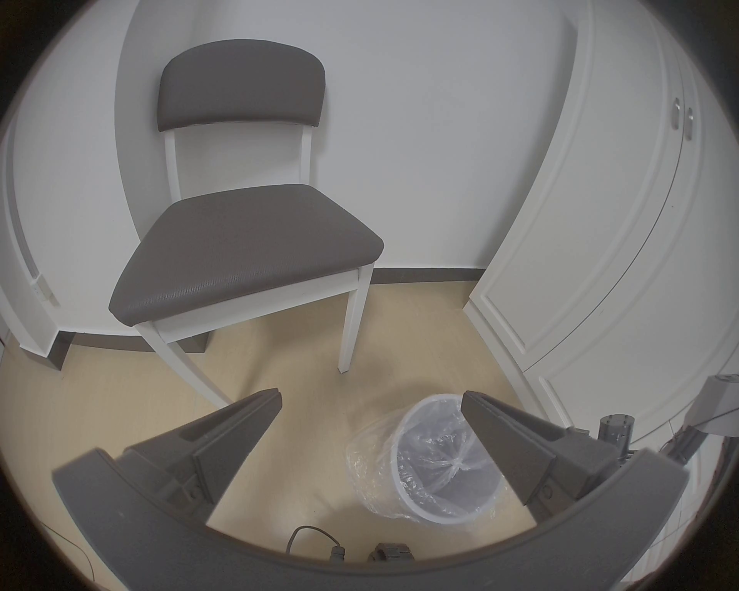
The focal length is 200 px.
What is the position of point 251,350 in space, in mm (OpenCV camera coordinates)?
(-379, 177, 567)

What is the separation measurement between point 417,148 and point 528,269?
0.548 m

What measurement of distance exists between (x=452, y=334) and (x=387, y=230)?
50.2 centimetres

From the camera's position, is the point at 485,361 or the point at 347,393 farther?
the point at 485,361

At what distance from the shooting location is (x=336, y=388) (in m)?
0.544

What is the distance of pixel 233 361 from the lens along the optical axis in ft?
1.721

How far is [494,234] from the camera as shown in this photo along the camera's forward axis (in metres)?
0.906

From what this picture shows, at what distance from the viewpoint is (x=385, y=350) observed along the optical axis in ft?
2.219

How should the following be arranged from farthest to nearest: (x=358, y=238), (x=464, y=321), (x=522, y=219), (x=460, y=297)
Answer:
(x=460, y=297)
(x=464, y=321)
(x=522, y=219)
(x=358, y=238)

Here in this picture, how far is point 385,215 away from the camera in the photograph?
696 mm

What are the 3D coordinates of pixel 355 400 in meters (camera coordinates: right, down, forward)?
(-0.039, 0.303, 0.529)

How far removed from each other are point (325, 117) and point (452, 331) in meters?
0.883

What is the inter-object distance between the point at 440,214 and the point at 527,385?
0.744 m

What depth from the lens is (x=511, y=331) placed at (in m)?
0.645

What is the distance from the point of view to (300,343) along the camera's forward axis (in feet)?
2.062

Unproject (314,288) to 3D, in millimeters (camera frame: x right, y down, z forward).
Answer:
(-83, -10, 294)

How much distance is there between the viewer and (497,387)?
63.0 centimetres

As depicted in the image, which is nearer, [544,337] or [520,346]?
[544,337]

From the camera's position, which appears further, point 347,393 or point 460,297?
point 460,297

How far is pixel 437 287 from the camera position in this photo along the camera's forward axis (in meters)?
1.000

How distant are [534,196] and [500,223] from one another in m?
0.390

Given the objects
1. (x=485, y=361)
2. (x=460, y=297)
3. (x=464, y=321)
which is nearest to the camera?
(x=485, y=361)

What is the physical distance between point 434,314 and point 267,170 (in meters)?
0.820
